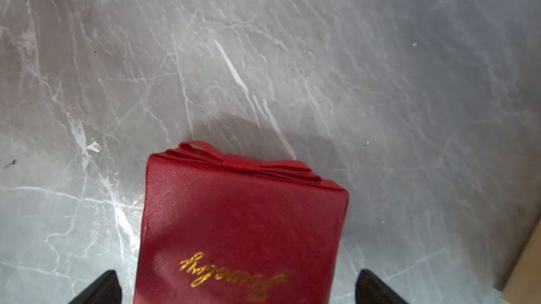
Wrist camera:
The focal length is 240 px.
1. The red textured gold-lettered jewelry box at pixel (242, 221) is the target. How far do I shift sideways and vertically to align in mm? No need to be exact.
right 2 mm, up 17 mm
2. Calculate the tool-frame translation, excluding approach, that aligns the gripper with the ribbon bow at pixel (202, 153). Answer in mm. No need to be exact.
left 16 mm, up 37 mm
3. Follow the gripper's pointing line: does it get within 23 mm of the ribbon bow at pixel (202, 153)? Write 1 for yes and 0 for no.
0
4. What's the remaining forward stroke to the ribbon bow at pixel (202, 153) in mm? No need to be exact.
33 mm
